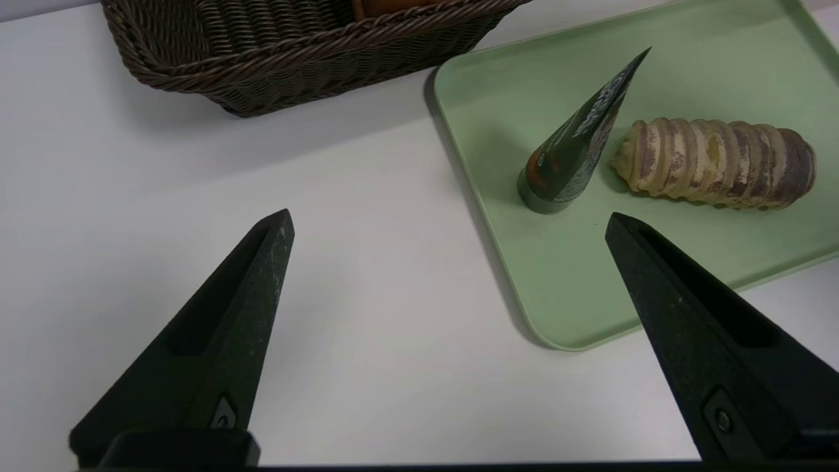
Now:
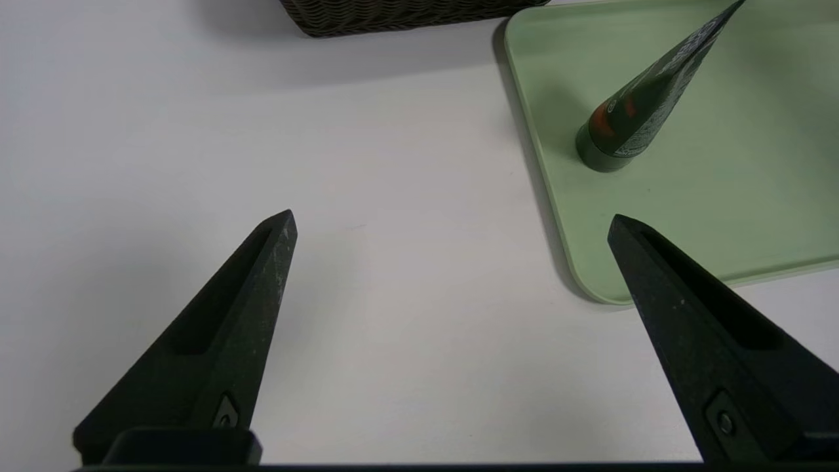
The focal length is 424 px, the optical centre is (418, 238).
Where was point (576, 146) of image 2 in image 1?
[518, 191]
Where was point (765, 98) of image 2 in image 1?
[695, 112]
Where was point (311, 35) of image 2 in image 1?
[240, 116]
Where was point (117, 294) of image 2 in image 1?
[76, 415]
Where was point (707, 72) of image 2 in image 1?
[637, 94]
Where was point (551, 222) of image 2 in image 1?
[501, 273]
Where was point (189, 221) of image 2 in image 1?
[141, 328]
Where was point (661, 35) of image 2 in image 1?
[588, 63]
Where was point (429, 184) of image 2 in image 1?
[376, 253]
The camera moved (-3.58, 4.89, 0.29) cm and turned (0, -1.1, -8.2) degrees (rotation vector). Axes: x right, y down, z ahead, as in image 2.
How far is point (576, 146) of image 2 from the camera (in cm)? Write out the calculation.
Same point in image 1: (518, 191)
Lens distortion: small
Corrected for the turn = (518, 191) rotated by (0, 1.1, 8.2) degrees = (532, 206)
Parallax in y = 206 - 146 = 60 px
Pixels from centre = 206 - 238 = -32 px
Depth = (focal length * move down - pixels from centre * move ahead) / parallax = (424 * 4.89 - (-32) * 0.29) / 60 = (2073.36 - (-9.28)) / 60 = 2082.64 / 60 = 34.7 cm
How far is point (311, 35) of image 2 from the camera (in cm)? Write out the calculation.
Same point in image 1: (240, 116)
Lens distortion: small
Corrected for the turn = (240, 116) rotated by (0, 1.1, 8.2) degrees = (268, 94)
Parallax in y = 94 - 35 = 59 px
Pixels from centre = 94 - 238 = -144 px
Depth = (focal length * move down - pixels from centre * move ahead) / parallax = (424 * 4.89 - (-144) * 0.29) / 59 = (2073.36 - (-41.76)) / 59 = 2115.12 / 59 = 35.8 cm
